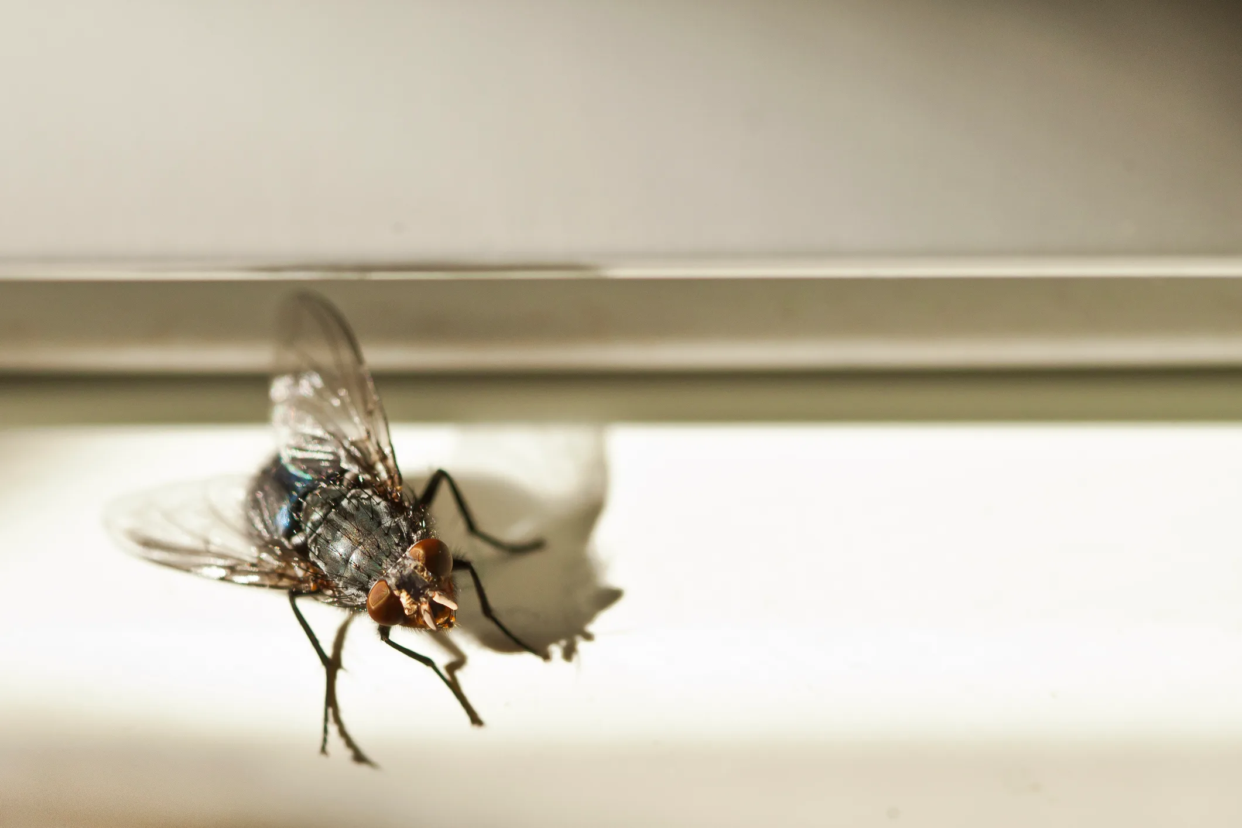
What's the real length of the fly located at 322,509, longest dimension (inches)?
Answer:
0.5 inches.
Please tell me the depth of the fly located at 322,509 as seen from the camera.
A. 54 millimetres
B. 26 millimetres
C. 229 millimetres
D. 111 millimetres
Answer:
B.
